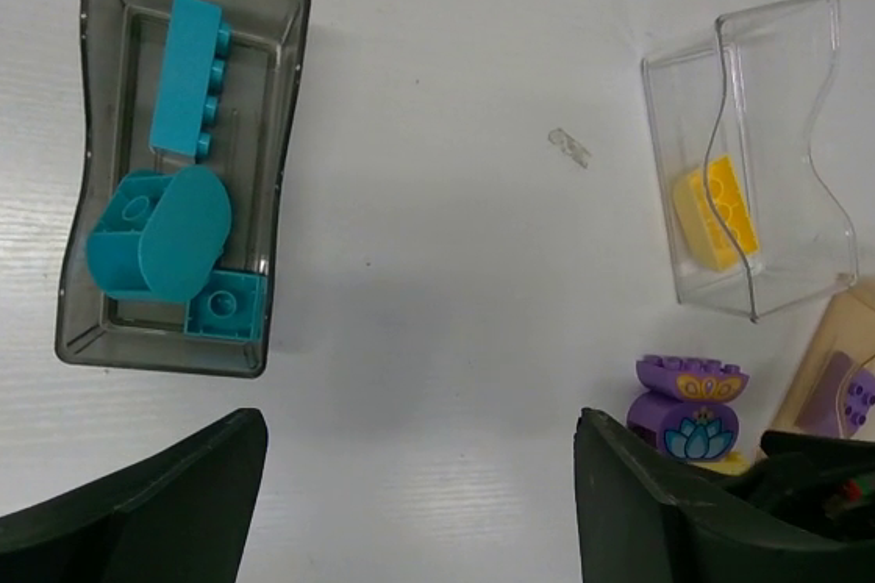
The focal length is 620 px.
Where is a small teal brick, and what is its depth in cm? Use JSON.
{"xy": [197, 46], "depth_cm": 25.6}
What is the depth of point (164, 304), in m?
0.299
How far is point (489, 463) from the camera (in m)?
0.375
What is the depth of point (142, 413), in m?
0.308
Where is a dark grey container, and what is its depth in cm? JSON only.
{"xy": [103, 332], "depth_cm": 28.0}
